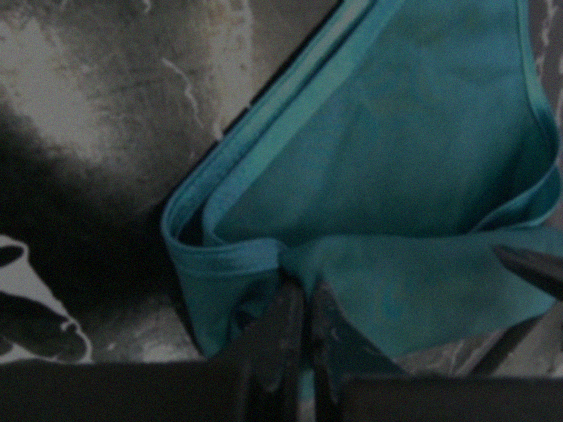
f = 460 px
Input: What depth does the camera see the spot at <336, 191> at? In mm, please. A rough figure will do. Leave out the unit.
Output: 162
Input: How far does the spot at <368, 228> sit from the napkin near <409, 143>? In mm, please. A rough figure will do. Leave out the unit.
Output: 38
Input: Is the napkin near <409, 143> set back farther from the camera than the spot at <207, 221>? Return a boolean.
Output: True
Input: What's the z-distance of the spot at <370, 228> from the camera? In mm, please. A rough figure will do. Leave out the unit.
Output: 180
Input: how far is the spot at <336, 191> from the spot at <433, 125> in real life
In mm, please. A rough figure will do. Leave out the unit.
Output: 57
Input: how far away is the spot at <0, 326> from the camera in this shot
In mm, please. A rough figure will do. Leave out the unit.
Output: 106
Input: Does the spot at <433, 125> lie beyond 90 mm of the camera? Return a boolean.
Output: True
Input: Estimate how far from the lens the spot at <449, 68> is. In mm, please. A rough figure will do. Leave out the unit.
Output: 182
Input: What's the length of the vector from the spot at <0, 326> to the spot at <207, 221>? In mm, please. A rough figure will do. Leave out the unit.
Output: 54
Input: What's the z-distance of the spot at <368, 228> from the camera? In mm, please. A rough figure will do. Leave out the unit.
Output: 179
